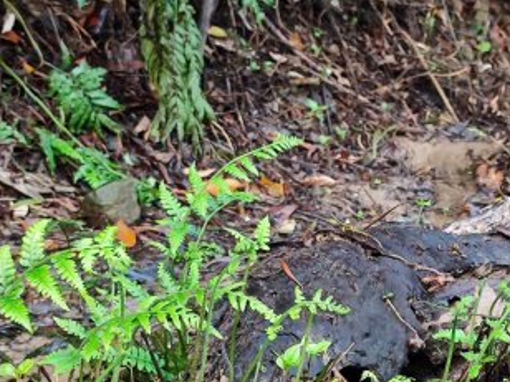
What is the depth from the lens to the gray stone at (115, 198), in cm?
497.7
